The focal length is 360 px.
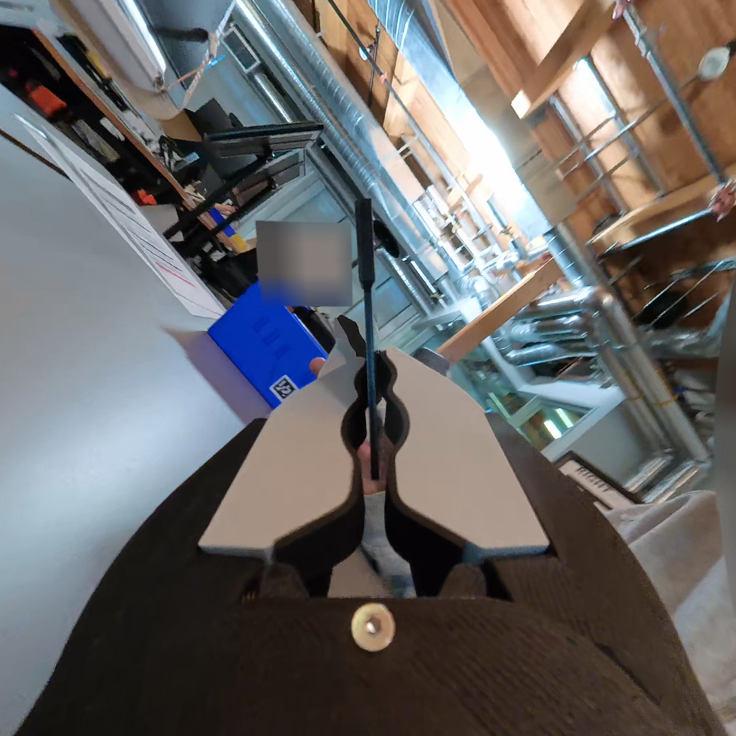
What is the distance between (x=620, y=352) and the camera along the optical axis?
257.4 centimetres

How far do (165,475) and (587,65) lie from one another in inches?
136.72

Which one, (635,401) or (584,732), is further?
(635,401)

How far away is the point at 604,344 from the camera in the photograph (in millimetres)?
2715

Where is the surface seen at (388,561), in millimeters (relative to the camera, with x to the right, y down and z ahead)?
(24, 213, 382)

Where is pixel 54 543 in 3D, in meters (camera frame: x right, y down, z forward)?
(-0.107, 0.061, 0.125)

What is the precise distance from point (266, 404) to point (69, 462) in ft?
1.097

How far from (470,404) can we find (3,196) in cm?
36.6

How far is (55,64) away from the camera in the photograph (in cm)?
186.8

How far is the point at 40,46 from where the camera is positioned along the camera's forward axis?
1785 mm

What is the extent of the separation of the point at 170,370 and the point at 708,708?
0.338m

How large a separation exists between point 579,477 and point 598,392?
294.5 centimetres

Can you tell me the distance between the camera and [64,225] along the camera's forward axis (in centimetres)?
33.4

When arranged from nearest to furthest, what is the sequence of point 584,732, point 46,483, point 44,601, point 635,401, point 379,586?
point 584,732 → point 44,601 → point 46,483 → point 379,586 → point 635,401

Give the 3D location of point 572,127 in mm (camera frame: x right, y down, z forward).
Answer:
(1618, -1872, 2861)

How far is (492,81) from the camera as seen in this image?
98.81 inches

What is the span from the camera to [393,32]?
2.663 m

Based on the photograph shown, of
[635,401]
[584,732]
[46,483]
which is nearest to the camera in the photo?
[584,732]

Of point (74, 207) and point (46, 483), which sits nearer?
point (46, 483)

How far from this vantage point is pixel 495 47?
9.979 ft

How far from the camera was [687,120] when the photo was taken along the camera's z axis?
5.696ft

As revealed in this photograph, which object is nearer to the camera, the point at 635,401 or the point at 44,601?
the point at 44,601

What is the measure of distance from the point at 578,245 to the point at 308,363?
2.883 meters
